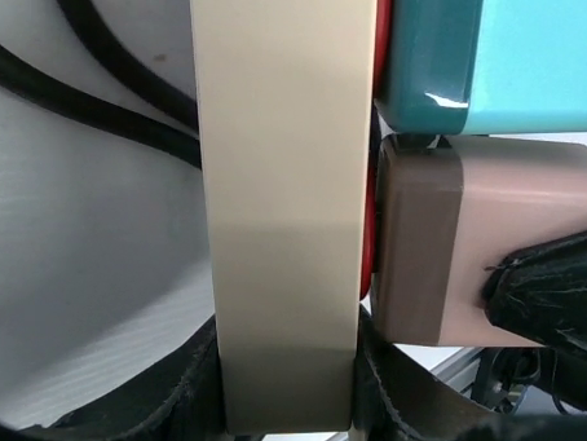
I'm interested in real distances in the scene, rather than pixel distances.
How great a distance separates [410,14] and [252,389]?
7.8 cm

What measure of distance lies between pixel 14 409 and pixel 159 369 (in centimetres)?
6.4

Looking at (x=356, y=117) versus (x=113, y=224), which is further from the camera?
(x=113, y=224)

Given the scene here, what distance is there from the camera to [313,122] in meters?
0.083

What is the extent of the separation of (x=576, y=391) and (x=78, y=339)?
409mm

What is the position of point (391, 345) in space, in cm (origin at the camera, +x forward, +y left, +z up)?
(10.7, -2.1, -2.7)

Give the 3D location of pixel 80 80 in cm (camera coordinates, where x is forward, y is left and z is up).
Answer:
(11.9, 4.9, 3.2)

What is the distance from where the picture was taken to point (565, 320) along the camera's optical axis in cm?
9.8

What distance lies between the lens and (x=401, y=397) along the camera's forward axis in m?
0.080

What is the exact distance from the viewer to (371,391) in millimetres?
85

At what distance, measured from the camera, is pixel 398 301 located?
0.104 metres

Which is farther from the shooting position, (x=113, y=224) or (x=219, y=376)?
(x=113, y=224)

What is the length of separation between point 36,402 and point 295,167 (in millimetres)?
106

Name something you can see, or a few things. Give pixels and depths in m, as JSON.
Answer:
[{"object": "teal plug", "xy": [534, 16], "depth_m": 0.075}, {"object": "pinkish-brown plug", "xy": [482, 248], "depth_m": 0.098}]

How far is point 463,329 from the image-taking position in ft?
0.348

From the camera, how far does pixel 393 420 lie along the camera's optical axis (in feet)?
0.225

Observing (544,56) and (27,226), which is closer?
(544,56)

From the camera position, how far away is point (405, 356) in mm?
100
